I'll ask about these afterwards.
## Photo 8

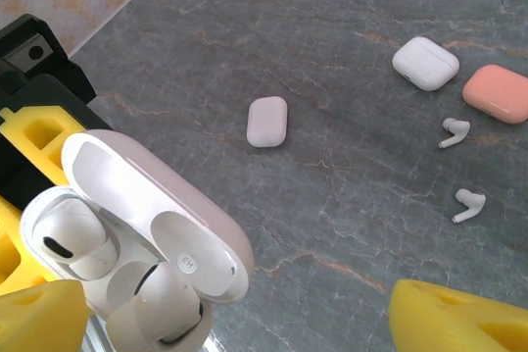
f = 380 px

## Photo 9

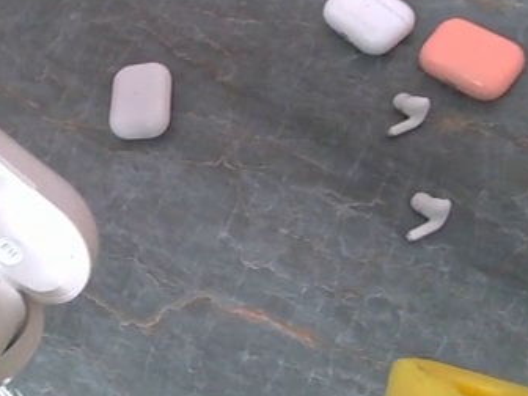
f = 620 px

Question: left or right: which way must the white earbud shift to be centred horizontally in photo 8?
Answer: right

